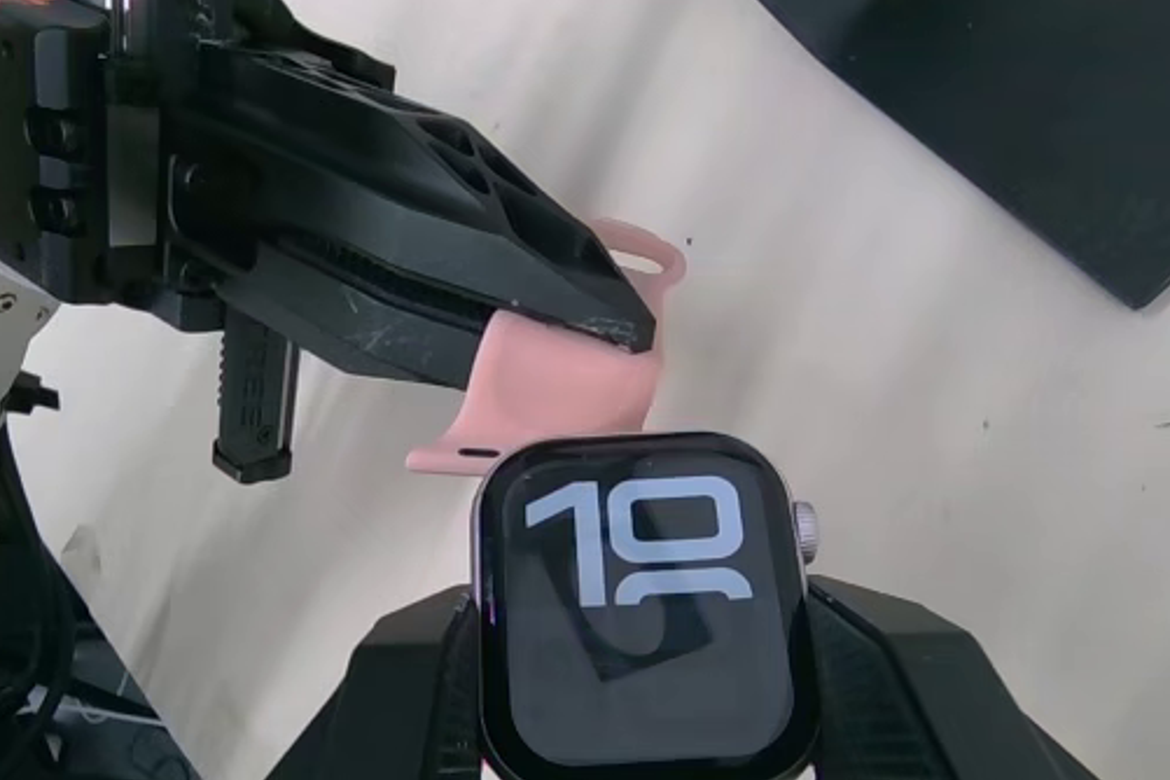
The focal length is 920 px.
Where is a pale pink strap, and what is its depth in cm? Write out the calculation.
Location: (547, 379)
Endpoints: (490, 326), (643, 419)
Size in pixels = sqrt((643 - 490)**2 + (419 - 326)**2) = 179 px
Real size ~ 2.1 cm
Distance from the camera = focal length * real size / size in pixels = 920 * 2.1 / 179 = 10.8 cm
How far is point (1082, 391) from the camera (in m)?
0.169
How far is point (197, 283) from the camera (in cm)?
13.3
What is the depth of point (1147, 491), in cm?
15.9
